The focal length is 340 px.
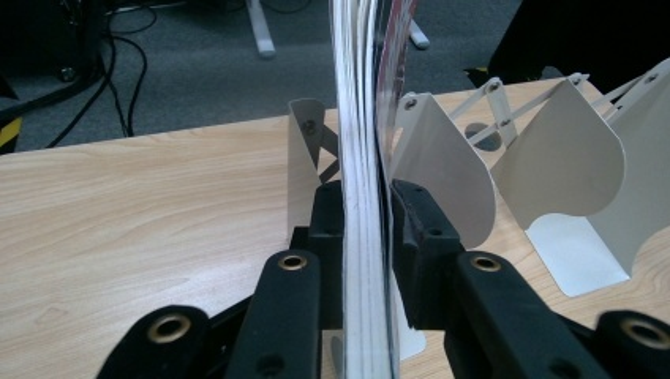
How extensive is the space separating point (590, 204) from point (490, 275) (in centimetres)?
27.0

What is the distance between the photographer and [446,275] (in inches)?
3.04

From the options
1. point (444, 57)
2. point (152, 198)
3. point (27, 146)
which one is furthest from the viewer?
point (444, 57)

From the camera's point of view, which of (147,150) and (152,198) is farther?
(147,150)

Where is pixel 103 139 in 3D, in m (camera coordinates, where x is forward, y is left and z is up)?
(1.130, 0.769, 0.167)

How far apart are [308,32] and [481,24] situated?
3.217 ft

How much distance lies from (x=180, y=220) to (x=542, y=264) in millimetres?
365

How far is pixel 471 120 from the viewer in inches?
17.90

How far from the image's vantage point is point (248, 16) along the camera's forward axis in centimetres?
160.7

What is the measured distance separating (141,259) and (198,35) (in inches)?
57.27

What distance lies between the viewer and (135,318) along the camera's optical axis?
10.89 inches

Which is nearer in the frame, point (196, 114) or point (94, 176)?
point (94, 176)

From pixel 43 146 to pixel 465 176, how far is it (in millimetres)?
1347

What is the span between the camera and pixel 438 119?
0.766 feet

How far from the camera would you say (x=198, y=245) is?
1.038 ft

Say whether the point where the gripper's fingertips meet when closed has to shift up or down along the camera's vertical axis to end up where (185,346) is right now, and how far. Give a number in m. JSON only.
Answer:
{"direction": "down", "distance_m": 0.017}

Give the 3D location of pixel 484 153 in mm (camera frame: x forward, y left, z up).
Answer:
(425, -185, 45)

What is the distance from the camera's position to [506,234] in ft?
1.196

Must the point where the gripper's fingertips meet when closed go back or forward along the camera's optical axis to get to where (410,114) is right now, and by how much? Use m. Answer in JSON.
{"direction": "forward", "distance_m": 0.134}

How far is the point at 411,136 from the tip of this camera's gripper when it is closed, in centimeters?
16.6

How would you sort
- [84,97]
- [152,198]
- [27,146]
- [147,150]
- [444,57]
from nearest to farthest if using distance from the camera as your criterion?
[152,198], [147,150], [27,146], [84,97], [444,57]

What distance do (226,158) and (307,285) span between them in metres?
0.334

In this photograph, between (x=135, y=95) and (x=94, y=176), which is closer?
(x=94, y=176)

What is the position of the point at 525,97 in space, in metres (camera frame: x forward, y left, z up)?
(0.492, -0.274, 0.134)

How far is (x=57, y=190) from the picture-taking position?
32.9 cm

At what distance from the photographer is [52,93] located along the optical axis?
3.859 feet

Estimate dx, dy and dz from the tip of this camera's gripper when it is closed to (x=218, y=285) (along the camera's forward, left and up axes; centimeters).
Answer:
(18.6, 11.1, -7.6)
